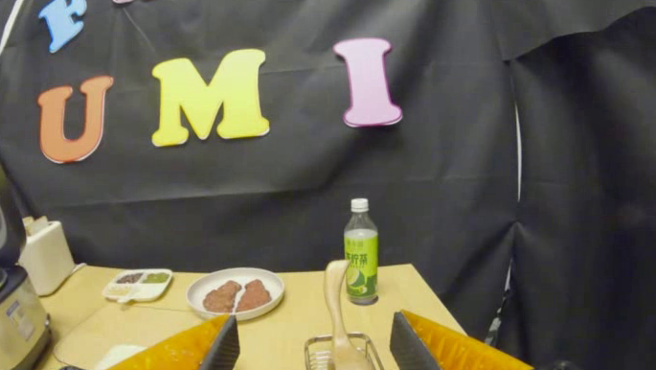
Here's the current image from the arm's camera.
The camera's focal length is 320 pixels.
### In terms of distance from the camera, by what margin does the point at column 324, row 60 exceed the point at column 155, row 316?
The point at column 324, row 60 is farther by 38.8 centimetres.

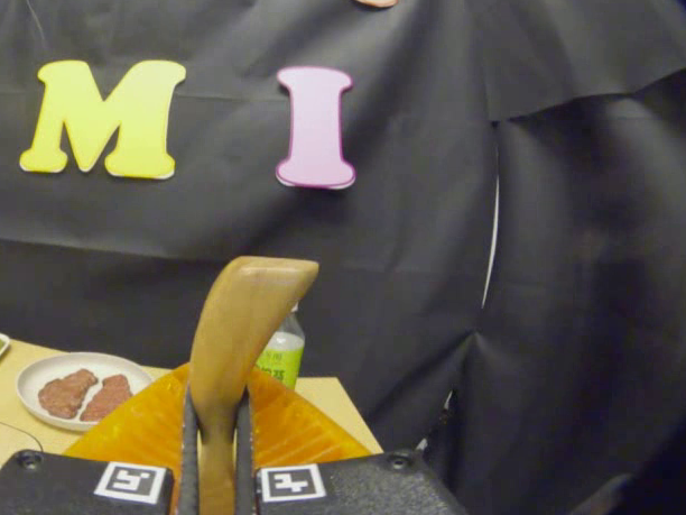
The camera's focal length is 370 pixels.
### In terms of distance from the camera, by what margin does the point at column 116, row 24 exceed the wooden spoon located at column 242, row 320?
The point at column 116, row 24 is farther by 43.6 centimetres.

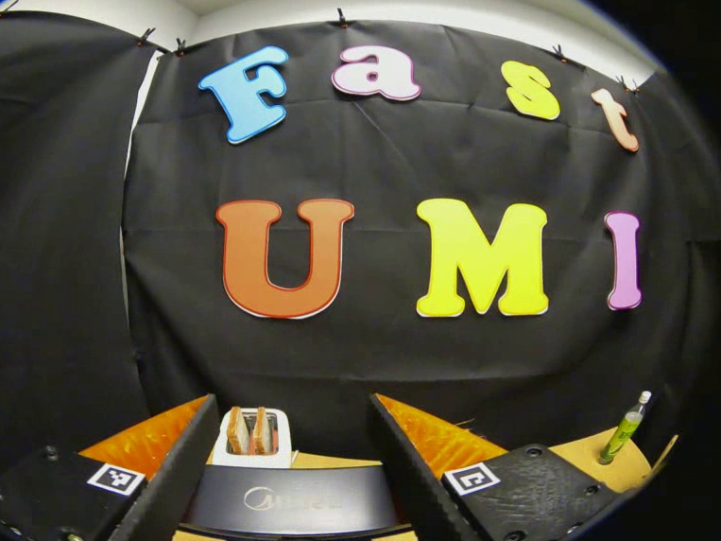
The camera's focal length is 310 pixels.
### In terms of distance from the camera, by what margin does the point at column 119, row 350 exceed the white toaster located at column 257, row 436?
The point at column 119, row 350 is farther by 17.9 centimetres.

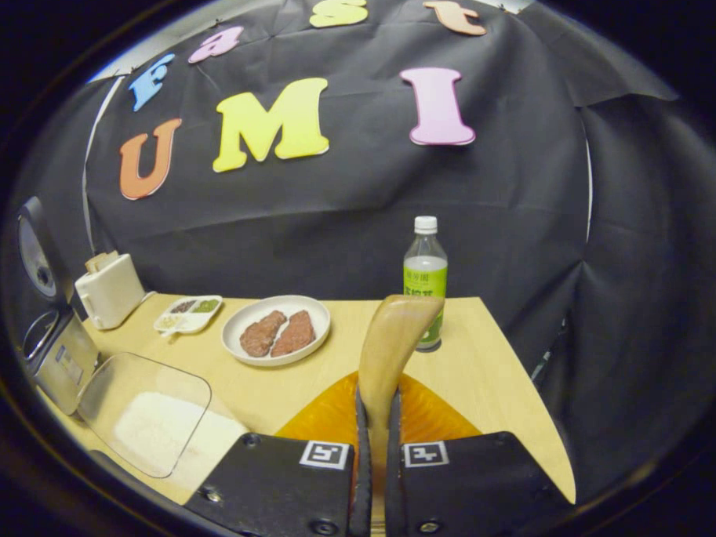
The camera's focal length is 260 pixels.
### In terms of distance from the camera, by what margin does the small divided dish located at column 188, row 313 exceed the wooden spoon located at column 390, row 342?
The small divided dish located at column 188, row 313 is farther by 37.6 centimetres.

